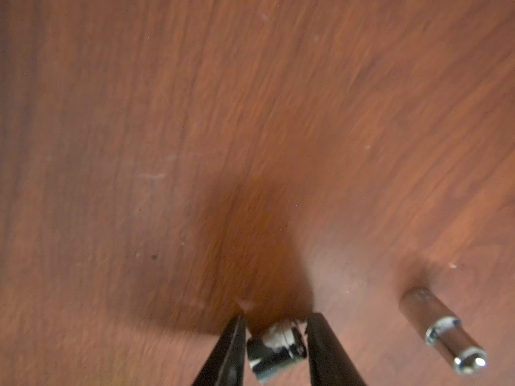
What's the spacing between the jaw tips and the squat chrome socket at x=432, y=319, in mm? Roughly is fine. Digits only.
65
